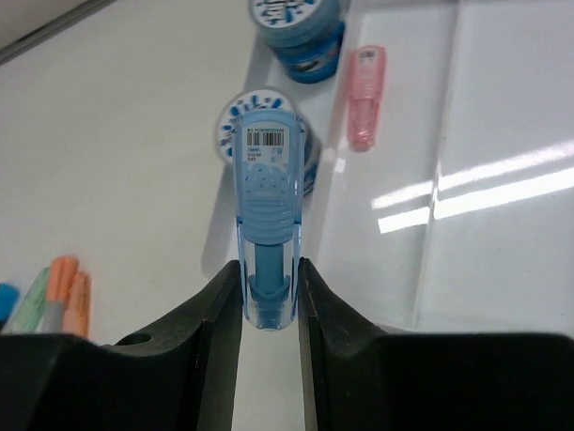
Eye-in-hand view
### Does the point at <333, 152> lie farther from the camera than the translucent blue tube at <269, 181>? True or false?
True

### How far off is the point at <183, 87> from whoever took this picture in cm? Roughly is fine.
39 cm

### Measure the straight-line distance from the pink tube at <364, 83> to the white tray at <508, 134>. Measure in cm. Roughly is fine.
11 cm

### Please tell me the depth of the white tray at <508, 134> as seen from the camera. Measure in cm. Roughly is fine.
26 cm

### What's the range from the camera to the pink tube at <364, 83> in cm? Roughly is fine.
30 cm

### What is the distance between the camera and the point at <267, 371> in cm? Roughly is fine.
28 cm

